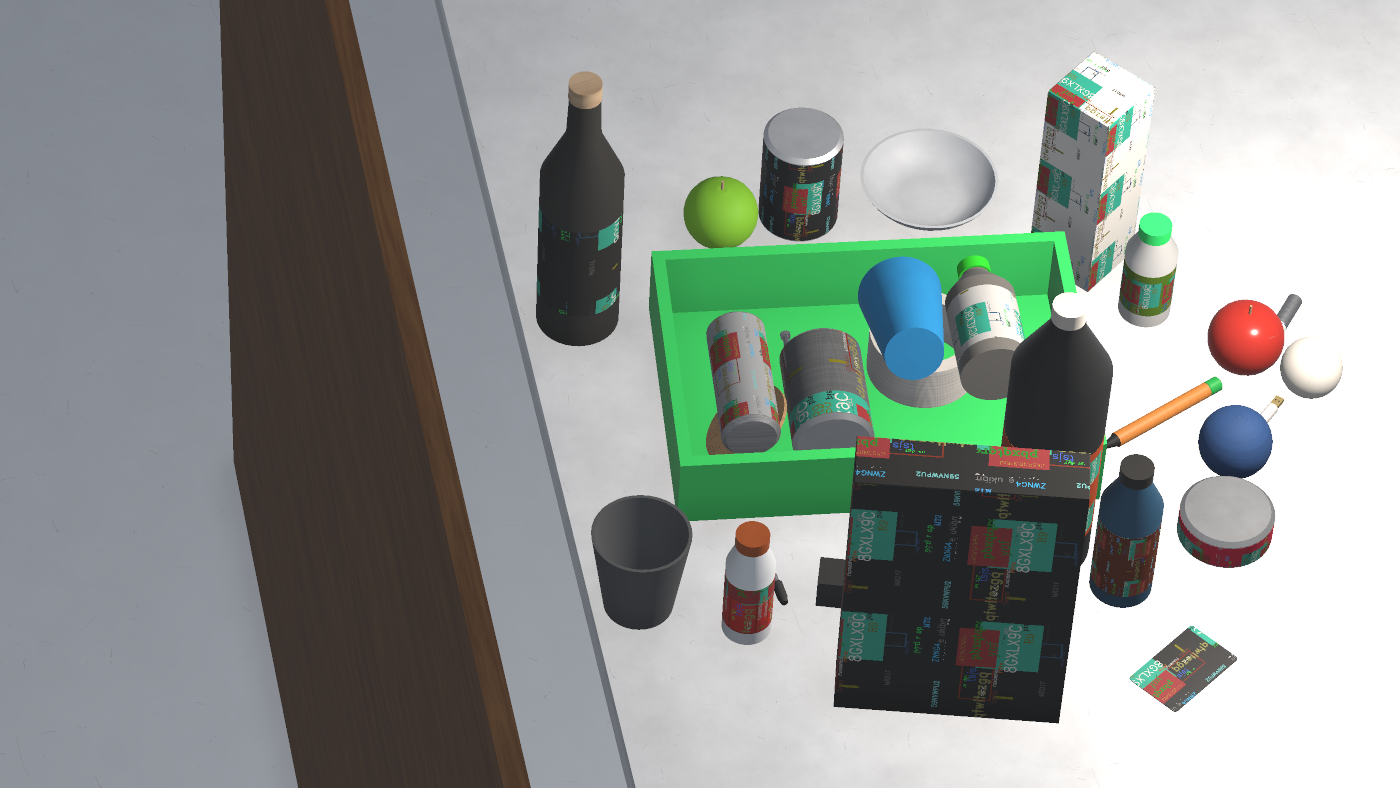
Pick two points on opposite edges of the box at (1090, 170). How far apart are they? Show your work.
Real size ≈ 9.7 cm
Endpoints: (1039, 164), (1142, 178)
Size in pixels = √((1142 − 1039)² + (178 − 164)²) = 104 px
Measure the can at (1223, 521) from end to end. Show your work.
Real size ≈ 8.4 cm
Endpoints: (1179, 514), (1273, 529)
Size in pixels = √((1273 − 1179)² + (529 − 514)²) = 95 px
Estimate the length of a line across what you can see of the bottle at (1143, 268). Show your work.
Real size ≈ 4.8 cm
Endpoints: (1123, 265), (1175, 273)
Size in pixels = √((1175 − 1123)² + (273 − 265)²) = 53 px
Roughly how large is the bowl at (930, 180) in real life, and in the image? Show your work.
Real size ≈ 12.8 cm
Endpoints: (861, 180), (998, 180)
Size in pixels = 998 − 861 = 137 px
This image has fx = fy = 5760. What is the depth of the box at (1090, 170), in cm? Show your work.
Distance = focal length × real size / size in pixels = 5760 × 9.7 / 104 = 537.2 cm
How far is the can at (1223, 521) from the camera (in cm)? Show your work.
Distance = focal length × real size / size in pixels = 5760 × 8.4 / 95 = 509.3 cm
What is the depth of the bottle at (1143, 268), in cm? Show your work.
Distance = focal length × real size / size in pixels = 5760 × 4.8 / 53 = 521.7 cm
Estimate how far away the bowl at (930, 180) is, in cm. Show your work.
Distance = focal length × real size / size in pixels = 5760 × 12.8 / 137 = 538.2 cm
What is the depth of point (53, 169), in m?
6.65
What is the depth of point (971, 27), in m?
5.55
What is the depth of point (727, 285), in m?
5.26
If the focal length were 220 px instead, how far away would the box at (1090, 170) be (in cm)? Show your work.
Distance = focal length × real size / size in pixels = 220 × 9.7 / 104 = 20.5 cm
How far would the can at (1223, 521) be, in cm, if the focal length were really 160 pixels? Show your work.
Distance = focal length × real size / size in pixels = 160 × 8.4 / 95 = 14.1 cm
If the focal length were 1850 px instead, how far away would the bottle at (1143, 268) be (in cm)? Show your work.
Distance = focal length × real size / size in pixels = 1850 × 4.8 / 53 = 167.5 cm
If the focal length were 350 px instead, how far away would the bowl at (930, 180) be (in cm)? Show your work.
Distance = focal length × real size / size in pixels = 350 × 12.8 / 137 = 32.7 cm
